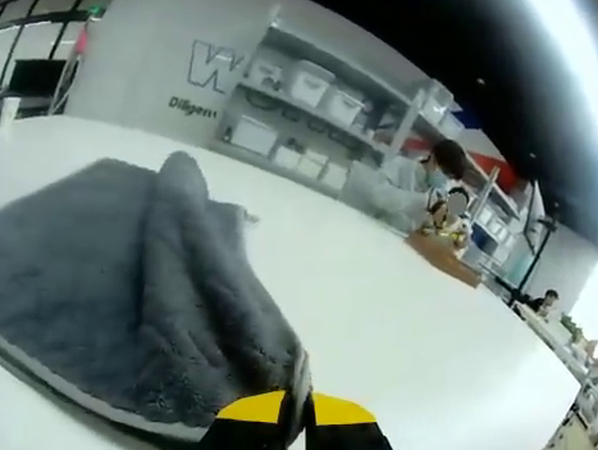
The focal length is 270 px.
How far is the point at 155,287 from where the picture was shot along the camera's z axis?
0.510ft

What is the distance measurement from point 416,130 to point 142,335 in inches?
130.50

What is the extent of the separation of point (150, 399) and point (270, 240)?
309mm

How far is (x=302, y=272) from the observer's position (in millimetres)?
347

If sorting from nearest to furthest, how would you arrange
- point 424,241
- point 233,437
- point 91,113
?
point 233,437
point 424,241
point 91,113

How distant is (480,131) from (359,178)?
3.19 metres

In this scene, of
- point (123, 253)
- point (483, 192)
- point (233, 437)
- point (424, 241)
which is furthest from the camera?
point (483, 192)

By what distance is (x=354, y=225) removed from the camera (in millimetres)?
866

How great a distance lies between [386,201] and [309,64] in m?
1.40

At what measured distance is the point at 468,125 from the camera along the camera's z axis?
323.7cm

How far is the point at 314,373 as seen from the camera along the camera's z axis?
0.589ft

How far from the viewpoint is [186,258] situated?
0.19 meters

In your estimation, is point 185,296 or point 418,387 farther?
point 418,387

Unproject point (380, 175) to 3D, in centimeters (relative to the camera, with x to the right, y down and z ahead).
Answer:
(43.1, -27.4, 137.8)

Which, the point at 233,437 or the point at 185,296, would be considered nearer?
the point at 233,437

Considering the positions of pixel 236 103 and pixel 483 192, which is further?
pixel 483 192

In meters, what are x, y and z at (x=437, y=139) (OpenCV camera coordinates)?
(1.568, -1.040, 2.721)

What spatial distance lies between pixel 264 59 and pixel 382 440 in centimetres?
287.9

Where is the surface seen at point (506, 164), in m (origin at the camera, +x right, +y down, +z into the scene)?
(3.581, -1.226, 3.631)

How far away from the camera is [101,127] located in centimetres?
74.2

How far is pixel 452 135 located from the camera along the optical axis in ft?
8.43

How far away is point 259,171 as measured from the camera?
1059 millimetres

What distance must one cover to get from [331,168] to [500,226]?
2.78 metres
